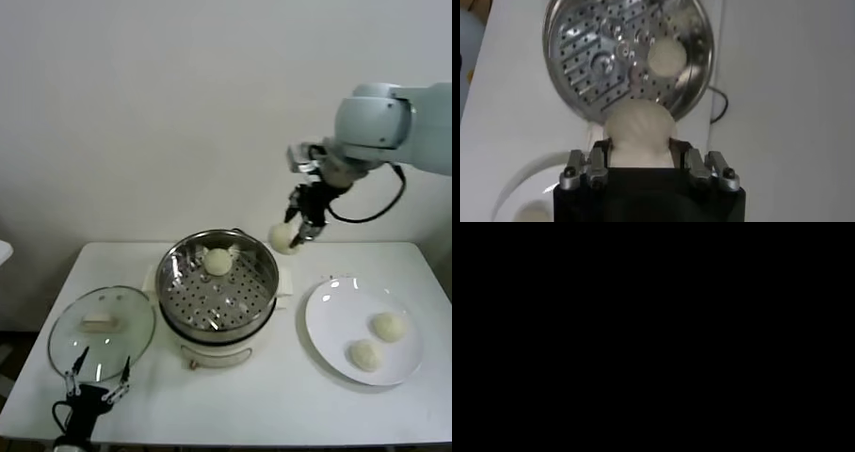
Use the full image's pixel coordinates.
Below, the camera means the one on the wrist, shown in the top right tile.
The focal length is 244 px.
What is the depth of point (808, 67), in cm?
76.3
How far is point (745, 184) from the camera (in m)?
0.660
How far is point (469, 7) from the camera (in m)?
1.209
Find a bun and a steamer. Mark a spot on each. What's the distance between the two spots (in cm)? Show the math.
Bun: at (665, 55), depth ≈ 45.2 cm
Steamer: at (627, 40), depth ≈ 46.6 cm
Difference in the image plane ≈ 7.8 cm
Depth difference = 46.6 - 45.2 = 1.4 cm
Total distance = √(difference in the image plane² + depth difference²) = √(7.8² + 1.4²) = 7.9 cm
